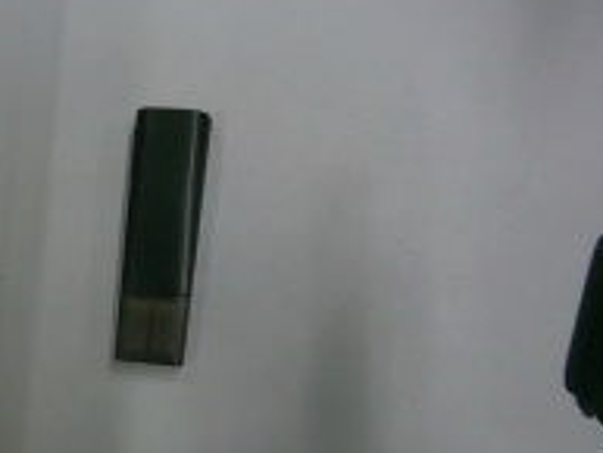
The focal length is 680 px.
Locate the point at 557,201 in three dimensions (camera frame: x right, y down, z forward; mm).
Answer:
(59, -6, 173)

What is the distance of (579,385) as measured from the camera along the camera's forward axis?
0.098m

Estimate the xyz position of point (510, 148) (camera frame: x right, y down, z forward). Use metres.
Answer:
(0.049, -0.019, 0.175)

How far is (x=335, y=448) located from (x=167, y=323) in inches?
1.88

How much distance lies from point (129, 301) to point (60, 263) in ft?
0.074

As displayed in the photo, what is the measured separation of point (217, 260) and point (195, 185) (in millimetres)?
19

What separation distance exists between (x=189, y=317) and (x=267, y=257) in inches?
0.93

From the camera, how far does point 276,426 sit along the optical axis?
0.157 metres

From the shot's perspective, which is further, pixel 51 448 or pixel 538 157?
pixel 538 157

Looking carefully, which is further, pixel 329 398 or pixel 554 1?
pixel 554 1

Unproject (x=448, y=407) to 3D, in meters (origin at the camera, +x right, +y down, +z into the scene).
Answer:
(0.032, 0.041, 0.161)

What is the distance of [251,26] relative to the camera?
0.177m

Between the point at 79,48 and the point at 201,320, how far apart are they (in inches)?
3.08

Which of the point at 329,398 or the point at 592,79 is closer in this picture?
the point at 329,398

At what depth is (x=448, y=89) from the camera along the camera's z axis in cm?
17.7

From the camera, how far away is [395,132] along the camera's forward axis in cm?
17.4

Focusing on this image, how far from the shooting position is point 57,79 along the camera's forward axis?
0.557 ft

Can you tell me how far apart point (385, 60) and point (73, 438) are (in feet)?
0.395

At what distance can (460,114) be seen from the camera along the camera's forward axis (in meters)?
0.176

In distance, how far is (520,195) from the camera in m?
0.173

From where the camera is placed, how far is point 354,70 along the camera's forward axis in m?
0.176
